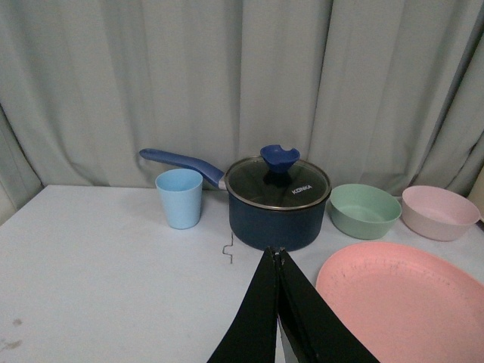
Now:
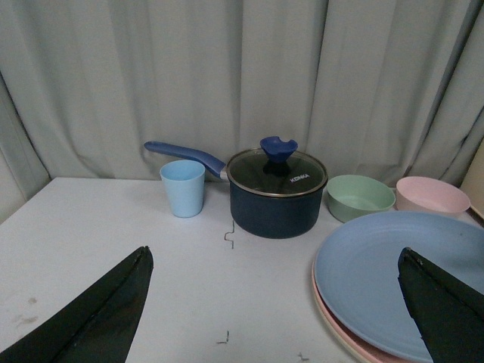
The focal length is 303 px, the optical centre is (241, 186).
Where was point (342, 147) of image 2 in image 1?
[345, 155]
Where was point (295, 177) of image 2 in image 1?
[297, 188]
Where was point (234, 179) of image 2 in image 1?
[233, 190]
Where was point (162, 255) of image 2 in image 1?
[157, 272]
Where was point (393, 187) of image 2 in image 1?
[399, 197]
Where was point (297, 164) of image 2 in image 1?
[299, 173]
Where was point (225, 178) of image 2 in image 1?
[224, 188]
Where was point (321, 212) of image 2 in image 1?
[323, 224]
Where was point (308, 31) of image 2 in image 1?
[311, 35]
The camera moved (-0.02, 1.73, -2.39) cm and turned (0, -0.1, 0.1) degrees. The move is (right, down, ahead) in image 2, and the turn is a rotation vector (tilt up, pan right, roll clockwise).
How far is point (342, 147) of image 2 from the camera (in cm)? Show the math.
In image 1: (345, 155)
Lens distortion: small
Corrected for the turn = (345, 155) rotated by (0, 0.1, -0.1) degrees = (346, 155)
Shift in y = 155 - 147 = 8 px, too small to triangulate
Estimated depth: about 57.8 cm
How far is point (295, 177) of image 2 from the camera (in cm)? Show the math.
In image 1: (297, 188)
Lens distortion: small
Corrected for the turn = (297, 188) rotated by (0, 0.1, -0.1) degrees = (298, 188)
Shift in y = 188 - 177 = 11 px
Pixels from centre = 188 - 186 = 2 px
Depth = (focal length * move down - pixels from centre * move ahead) / shift = (303 * 1.73 - 2 * (-2.39)) / 11 = (524.19 - (-4.78)) / 11 = 528.97 / 11 = 48.1 cm
